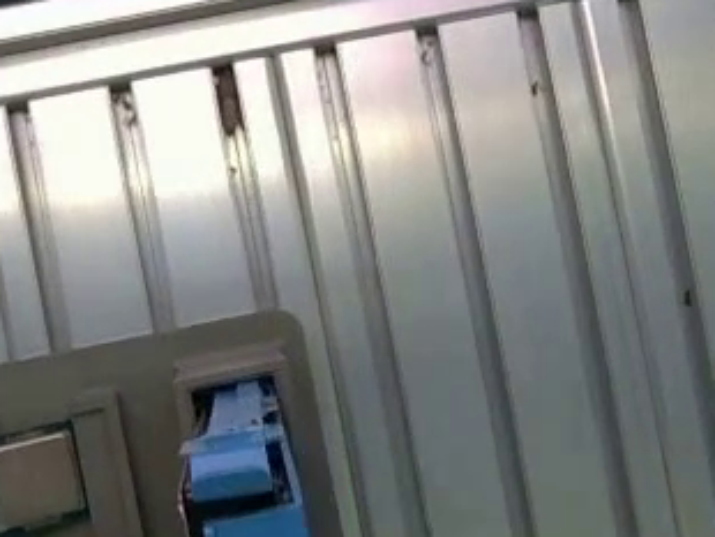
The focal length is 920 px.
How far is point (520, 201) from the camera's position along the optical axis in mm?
361

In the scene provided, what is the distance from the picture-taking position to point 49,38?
1.119 ft

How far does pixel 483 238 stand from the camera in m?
0.36

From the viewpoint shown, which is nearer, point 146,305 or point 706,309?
point 146,305

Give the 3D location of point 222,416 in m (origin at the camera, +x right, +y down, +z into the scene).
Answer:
(-0.037, 0.040, 0.245)

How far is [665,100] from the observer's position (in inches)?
14.49

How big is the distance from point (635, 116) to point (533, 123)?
0.132ft

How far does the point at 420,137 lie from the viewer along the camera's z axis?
35.6cm

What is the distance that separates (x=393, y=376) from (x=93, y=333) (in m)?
0.12

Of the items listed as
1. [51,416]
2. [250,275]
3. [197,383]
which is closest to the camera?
[197,383]

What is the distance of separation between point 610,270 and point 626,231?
0.02 m

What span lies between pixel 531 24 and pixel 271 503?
0.24 m

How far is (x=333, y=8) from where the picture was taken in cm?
35.0

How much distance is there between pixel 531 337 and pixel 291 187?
0.11 metres

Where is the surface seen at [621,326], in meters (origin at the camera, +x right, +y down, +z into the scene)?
(0.101, 0.022, 0.366)

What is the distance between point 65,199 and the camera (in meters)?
0.34

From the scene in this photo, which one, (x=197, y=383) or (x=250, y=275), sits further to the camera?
(x=250, y=275)

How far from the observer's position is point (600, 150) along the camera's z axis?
0.36 metres

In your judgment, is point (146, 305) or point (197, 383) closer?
point (197, 383)

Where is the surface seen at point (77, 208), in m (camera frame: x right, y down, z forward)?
(-0.107, -0.023, 0.339)

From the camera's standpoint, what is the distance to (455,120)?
363mm

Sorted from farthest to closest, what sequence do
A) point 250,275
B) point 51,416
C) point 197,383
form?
1. point 250,275
2. point 51,416
3. point 197,383
